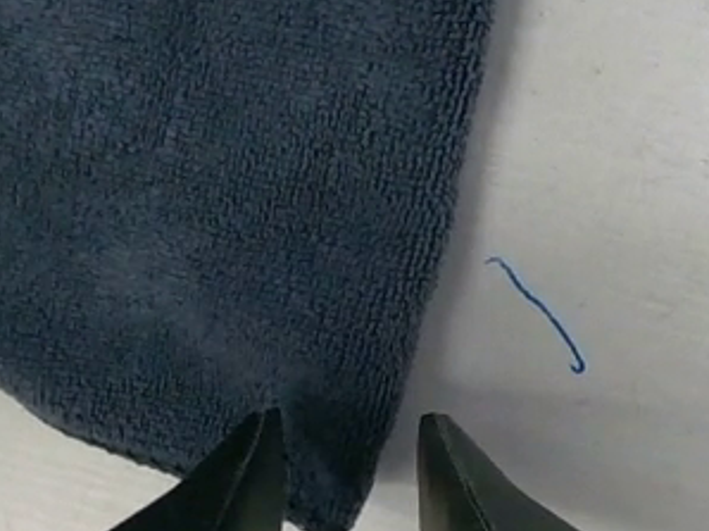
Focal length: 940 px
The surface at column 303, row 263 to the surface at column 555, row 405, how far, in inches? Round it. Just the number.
2
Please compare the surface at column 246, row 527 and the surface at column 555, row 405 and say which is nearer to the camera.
surface at column 246, row 527
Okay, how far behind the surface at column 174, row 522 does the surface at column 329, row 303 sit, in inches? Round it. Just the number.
2
